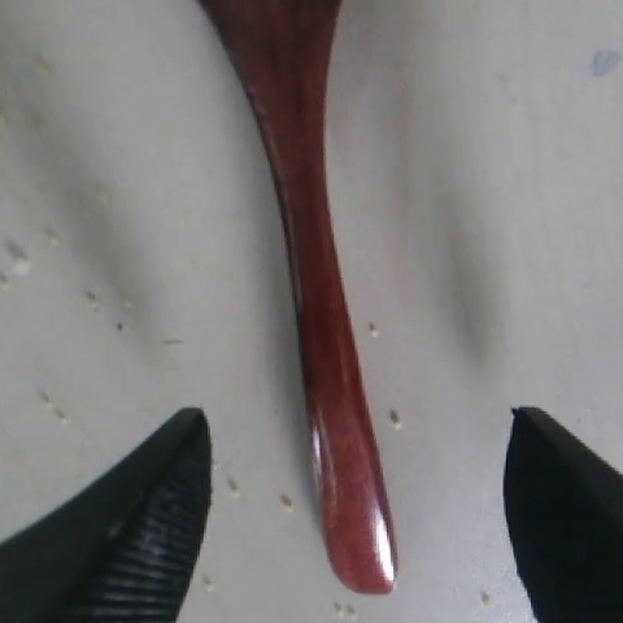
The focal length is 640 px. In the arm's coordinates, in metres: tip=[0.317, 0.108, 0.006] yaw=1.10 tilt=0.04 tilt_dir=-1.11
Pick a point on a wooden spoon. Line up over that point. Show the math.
Wooden spoon: pixel (278, 39)
Where the gripper would land: (361, 427)
Offset right in the image ~ -0.015 m
Offset up in the image ~ 0.072 m
Image right, in the arm's axes = (cos(yaw), sin(yaw)) = (cos(1.10), sin(1.10)) = (0.454, 0.891)
Image up, in the arm's axes = (-sin(yaw), cos(yaw)) = (-0.891, 0.454)
Move = offset right * image right + offset up * image up = -0.015 * (0.454, 0.891) + 0.072 * (-0.891, 0.454) = (-0.071, 0.019) m
New position = tip + move = (0.317, 0.108) + (-0.071, 0.019) = (0.246, 0.127) m
Distance to move = sqrt((-0.071)**2 + 0.019**2) = 0.073 m
Lined up before moving (within 0.02 m)? 0.073 >= 0.02, so no
